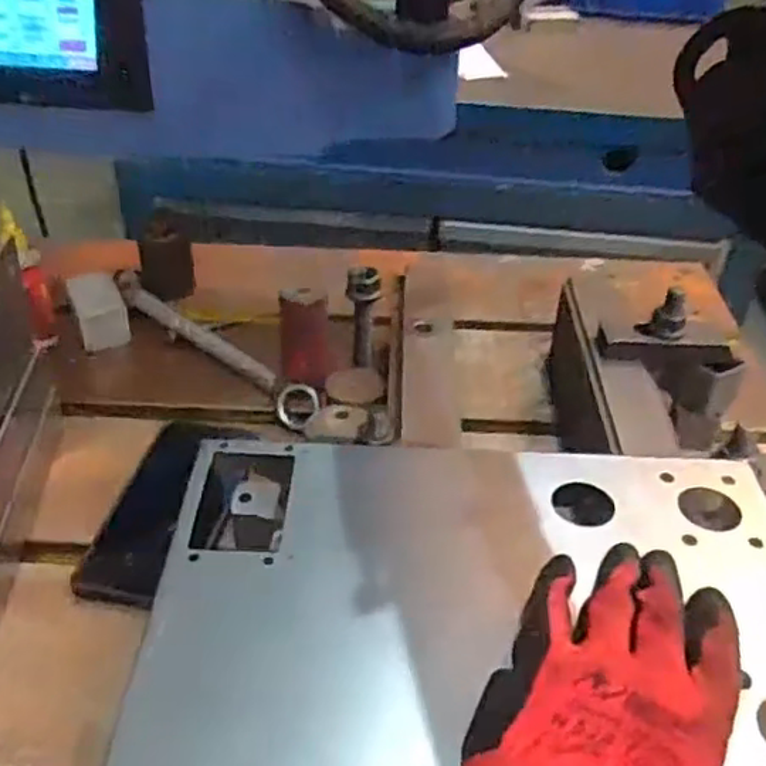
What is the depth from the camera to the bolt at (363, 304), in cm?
61.1
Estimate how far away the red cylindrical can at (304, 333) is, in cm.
66.3
